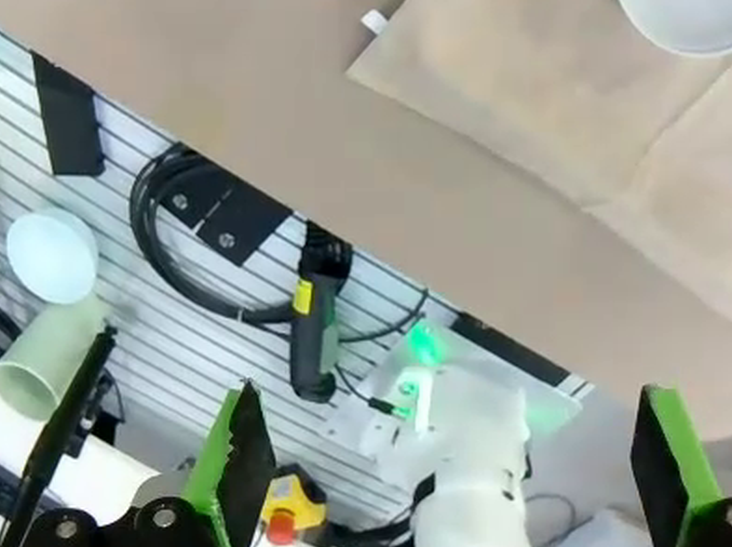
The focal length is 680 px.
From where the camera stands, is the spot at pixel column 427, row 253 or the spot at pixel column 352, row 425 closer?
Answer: the spot at pixel column 427, row 253
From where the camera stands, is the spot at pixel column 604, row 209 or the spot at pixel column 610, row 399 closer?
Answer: the spot at pixel column 604, row 209
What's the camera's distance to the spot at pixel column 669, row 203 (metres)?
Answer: 0.454 m
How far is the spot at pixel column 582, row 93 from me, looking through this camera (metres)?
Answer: 0.423 m
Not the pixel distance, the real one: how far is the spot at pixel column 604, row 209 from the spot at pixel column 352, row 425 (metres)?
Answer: 0.464 m
